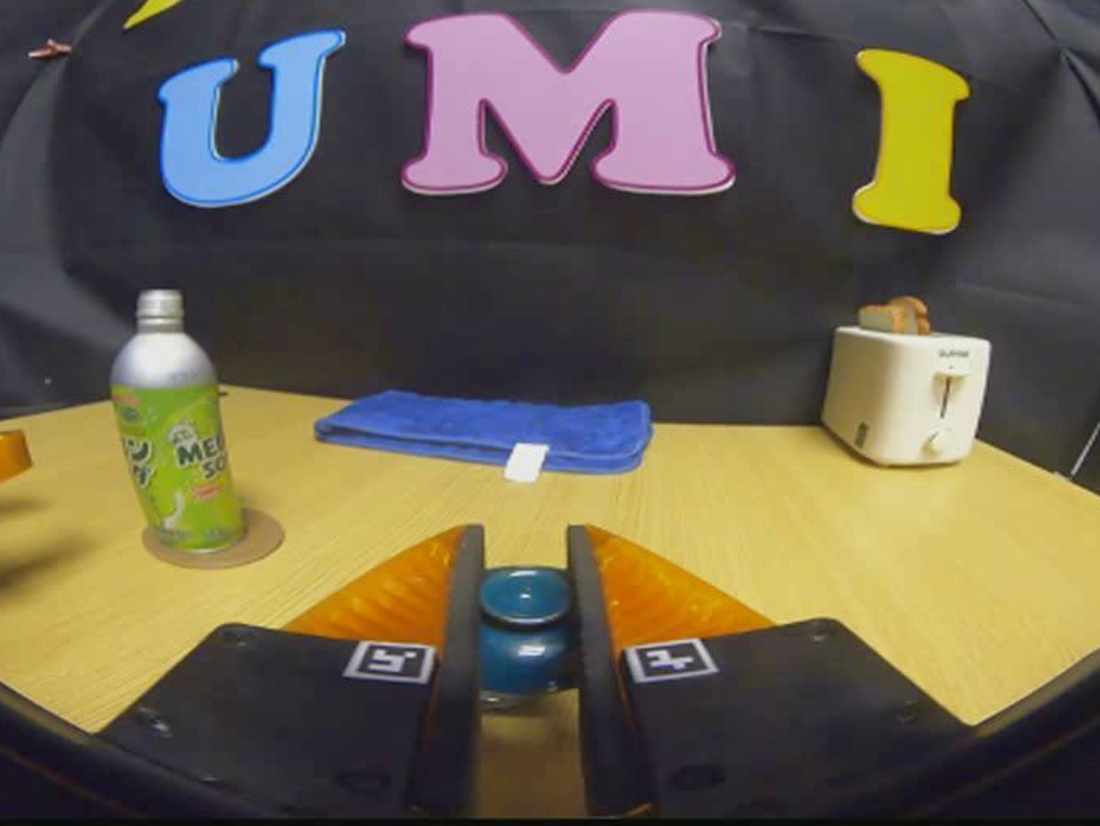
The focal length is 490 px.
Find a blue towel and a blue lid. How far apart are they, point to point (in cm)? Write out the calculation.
Blue towel: at (444, 427), depth ≈ 49.2 cm
Blue lid: at (523, 595), depth ≈ 10.6 cm
Gap across the image ≈ 7.8 cm
Depth gap = 49.2 - 10.6 = 38.6 cm
Straight-line distance = sqrt(gap across the image^2 + depth gap^2) = sqrt(7.8^2 + 38.6^2) = 39.4 cm
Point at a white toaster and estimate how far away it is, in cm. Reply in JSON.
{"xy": [908, 379], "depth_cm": 34.3}
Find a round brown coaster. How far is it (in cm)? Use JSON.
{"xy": [258, 542], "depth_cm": 24.1}
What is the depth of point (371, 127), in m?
0.47
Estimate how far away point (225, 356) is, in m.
0.63
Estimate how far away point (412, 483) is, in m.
0.38
